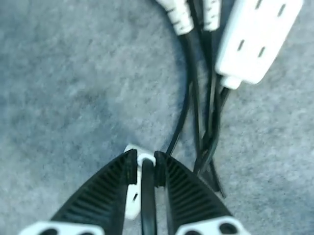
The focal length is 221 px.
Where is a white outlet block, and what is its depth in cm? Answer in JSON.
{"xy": [260, 39], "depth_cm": 11.8}
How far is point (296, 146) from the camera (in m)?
0.158
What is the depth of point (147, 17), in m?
0.134
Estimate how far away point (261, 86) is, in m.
0.146
